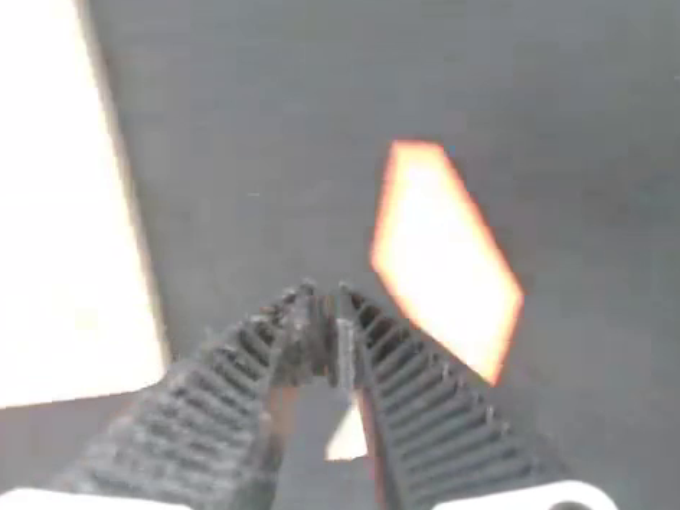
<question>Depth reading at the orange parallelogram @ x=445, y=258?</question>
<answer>Around 190 mm</answer>
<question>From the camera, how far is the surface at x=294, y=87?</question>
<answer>Around 182 mm</answer>
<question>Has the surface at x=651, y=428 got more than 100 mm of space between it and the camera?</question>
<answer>Yes</answer>
